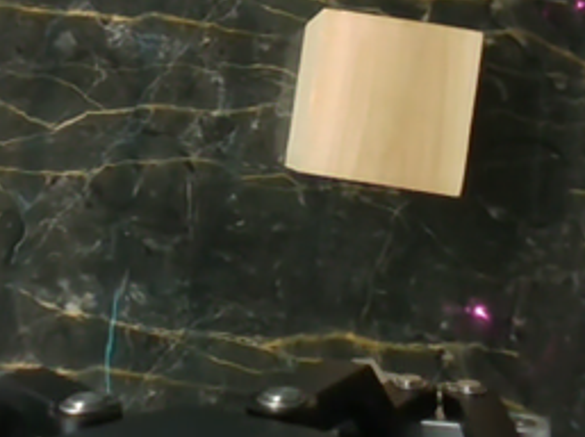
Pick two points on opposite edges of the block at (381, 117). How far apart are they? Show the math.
True size ≈ 6.0 cm
Endpoints: (372, 184), (396, 19)
Size in pixels = sqrt((396 - 372)^2 + (184 - 19)^2) = 167 px
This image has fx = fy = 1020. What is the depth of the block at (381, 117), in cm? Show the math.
Depth = focal length * true size / size in pixels = 1020 * 6.0 / 167 = 36.6 cm
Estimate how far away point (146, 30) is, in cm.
42.8
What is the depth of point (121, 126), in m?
0.426
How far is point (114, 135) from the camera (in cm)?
42.5
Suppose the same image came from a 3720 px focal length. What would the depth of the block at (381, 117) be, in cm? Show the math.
Depth = focal length * true size / size in pixels = 3720 * 6.0 / 167 = 133.7 cm
